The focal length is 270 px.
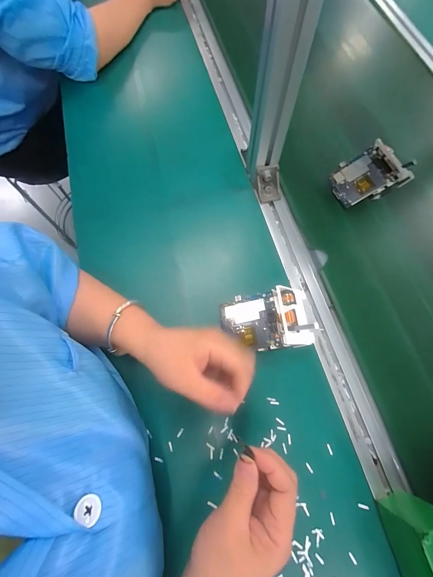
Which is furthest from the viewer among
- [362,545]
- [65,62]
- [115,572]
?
[65,62]

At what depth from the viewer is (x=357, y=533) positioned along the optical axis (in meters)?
0.30

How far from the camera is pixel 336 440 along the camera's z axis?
32.8cm

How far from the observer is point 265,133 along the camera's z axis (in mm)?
381

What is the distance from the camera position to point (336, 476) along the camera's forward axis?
1.042ft

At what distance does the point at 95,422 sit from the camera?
224mm

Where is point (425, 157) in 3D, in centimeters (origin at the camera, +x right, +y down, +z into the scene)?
(43.8, -27.4, 56.1)

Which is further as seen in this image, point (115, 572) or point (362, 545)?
point (362, 545)

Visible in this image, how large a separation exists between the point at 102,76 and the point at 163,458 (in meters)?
0.71

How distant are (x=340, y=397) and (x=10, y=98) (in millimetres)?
845

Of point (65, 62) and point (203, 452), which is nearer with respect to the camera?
point (203, 452)

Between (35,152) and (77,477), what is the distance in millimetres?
851

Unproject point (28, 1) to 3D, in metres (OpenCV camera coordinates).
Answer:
(-0.304, -0.465, 0.433)

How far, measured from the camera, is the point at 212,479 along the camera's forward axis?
31.6 centimetres

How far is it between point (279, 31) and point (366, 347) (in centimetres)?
51.7

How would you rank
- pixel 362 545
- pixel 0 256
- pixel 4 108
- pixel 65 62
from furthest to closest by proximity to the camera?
pixel 4 108, pixel 65 62, pixel 362 545, pixel 0 256

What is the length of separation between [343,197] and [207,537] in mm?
459

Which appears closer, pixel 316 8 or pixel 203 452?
pixel 316 8

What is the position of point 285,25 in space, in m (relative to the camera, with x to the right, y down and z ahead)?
(0.068, -0.259, 0.264)

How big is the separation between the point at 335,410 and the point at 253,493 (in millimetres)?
167

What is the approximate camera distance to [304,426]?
33.4cm

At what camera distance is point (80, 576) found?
176mm

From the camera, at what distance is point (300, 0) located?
0.24m
